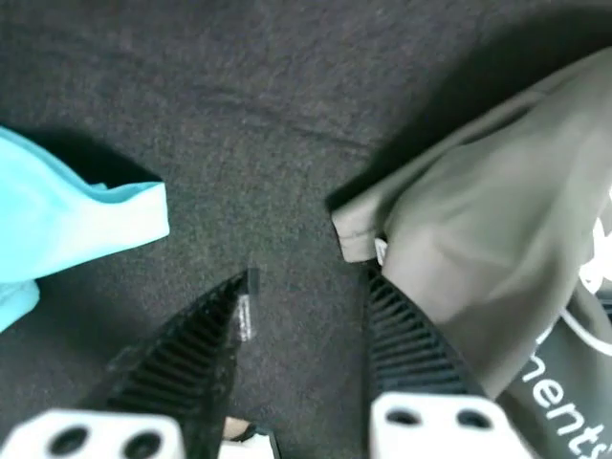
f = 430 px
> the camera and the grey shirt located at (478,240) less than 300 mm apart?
Yes.
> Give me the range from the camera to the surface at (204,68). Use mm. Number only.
209
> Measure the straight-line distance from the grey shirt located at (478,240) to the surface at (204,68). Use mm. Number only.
151
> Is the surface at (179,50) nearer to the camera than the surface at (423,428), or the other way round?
surface at (423,428)
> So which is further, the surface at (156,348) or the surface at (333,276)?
surface at (333,276)
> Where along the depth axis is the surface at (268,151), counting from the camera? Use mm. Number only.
225
